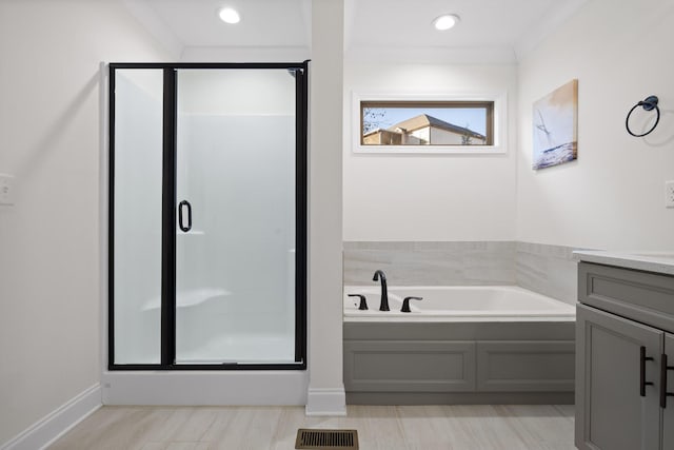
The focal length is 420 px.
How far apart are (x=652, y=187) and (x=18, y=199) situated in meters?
2.89

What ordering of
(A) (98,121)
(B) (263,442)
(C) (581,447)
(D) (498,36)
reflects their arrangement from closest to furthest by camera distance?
(C) (581,447)
(B) (263,442)
(A) (98,121)
(D) (498,36)

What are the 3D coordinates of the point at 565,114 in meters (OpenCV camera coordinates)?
(1.48, -0.72, 2.71)

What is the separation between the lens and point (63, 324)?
6.61ft

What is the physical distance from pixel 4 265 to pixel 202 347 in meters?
1.05

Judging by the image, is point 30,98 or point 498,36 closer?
point 30,98

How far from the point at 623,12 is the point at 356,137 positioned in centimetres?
184

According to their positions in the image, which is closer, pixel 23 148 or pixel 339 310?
pixel 23 148

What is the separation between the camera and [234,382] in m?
2.29

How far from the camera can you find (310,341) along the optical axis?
7.34 ft

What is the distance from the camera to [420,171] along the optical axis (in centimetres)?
337

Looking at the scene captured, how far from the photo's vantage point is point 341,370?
7.33 ft

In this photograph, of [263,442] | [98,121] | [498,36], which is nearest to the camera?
[263,442]

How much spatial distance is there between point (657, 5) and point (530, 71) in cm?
121

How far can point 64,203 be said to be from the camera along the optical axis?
2.02 m

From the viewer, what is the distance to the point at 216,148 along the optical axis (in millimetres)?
2373

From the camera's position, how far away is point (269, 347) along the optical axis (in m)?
2.37

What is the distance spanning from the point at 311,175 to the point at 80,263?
1.27 metres

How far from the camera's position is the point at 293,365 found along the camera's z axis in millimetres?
2312

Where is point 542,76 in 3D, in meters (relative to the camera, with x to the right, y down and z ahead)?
(1.49, -1.07, 3.00)

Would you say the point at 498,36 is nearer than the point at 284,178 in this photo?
No

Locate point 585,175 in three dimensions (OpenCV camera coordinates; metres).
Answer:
(1.52, -0.30, 2.55)

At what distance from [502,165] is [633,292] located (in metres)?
2.19
